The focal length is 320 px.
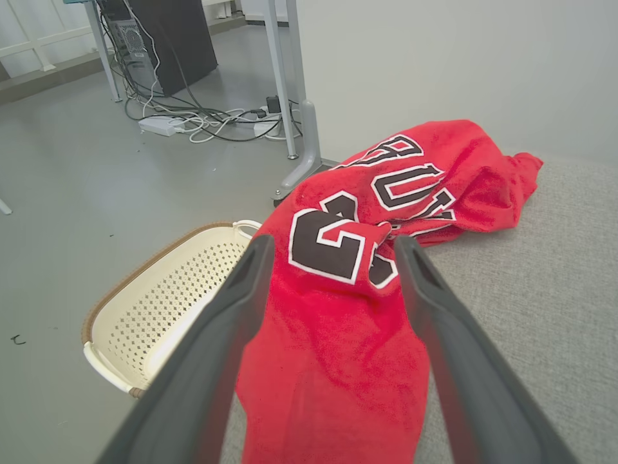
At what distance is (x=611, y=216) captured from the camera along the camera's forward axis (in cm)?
22.1

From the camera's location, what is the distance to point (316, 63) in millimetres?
716

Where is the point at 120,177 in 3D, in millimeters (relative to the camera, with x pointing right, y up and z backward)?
(-609, 177, -1078)

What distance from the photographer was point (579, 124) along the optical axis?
488 millimetres

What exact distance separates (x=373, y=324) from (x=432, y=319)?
10.9 cm

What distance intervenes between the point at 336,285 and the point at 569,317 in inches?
5.51

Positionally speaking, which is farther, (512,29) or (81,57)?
(81,57)

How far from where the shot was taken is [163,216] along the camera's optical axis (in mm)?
897

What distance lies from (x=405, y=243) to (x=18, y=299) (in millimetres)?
950

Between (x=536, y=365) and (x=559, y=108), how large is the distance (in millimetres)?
546

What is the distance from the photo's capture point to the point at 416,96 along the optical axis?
24.82 inches

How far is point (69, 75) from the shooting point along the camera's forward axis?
1.944 meters

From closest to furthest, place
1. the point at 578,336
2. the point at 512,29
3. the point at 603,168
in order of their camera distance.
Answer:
1. the point at 578,336
2. the point at 603,168
3. the point at 512,29

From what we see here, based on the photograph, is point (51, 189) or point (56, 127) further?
point (56, 127)

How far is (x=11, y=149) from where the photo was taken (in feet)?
4.514

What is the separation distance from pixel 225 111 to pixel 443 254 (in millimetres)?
1320

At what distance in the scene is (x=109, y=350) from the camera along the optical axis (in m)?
0.484

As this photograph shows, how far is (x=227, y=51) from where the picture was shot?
2.056m

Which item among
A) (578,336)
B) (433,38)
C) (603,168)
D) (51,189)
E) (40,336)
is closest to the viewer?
(578,336)

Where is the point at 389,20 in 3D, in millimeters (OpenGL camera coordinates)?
(152, 404, -571)

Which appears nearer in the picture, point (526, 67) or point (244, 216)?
point (526, 67)

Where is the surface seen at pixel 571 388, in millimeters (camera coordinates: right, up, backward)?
(132, -80, -143)

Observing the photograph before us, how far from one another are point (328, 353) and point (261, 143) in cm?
103.5
